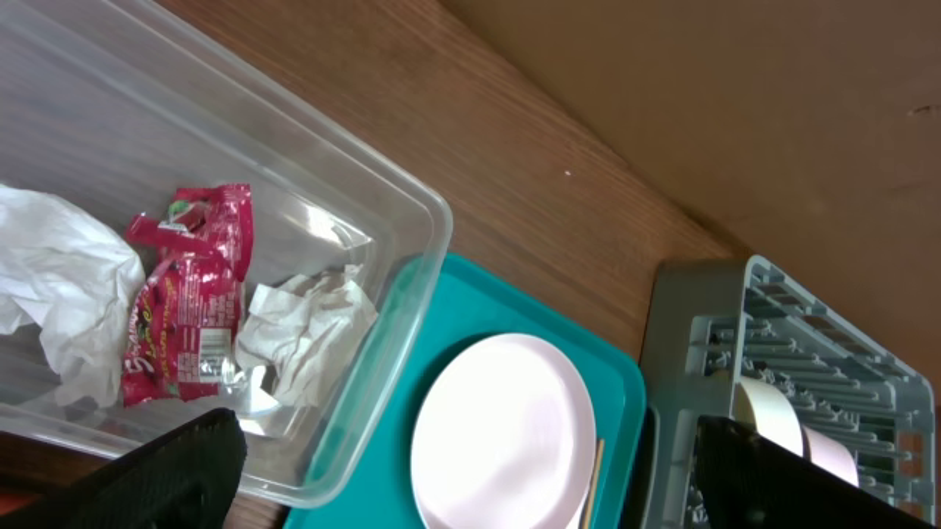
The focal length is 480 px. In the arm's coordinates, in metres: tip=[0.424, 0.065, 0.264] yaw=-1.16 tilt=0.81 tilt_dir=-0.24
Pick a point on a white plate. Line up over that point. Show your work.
White plate: pixel (505, 426)
Where the gripper would land: (262, 368)
Gap right in the image: about 0.200 m
Gap up in the image: about -0.053 m
Image right, in the arm's axes = (cos(yaw), sin(yaw)) = (cos(-1.16), sin(-1.16)) = (0.399, -0.917)
Image up, in the arm's axes = (-sin(yaw), cos(yaw)) = (0.917, 0.399)
Move = gap right * image right + gap up * image up = 0.200 * (0.399, -0.917) + (-0.053) * (0.917, 0.399) = (0.031, -0.205) m
Target = tip + move = (0.424, 0.065) + (0.031, -0.205) = (0.455, -0.140) m
Length of the move = sqrt(0.031^2 + (-0.205)^2) = 0.207 m
Lined up already (within 0.02 m)? 0.207 >= 0.02, so no
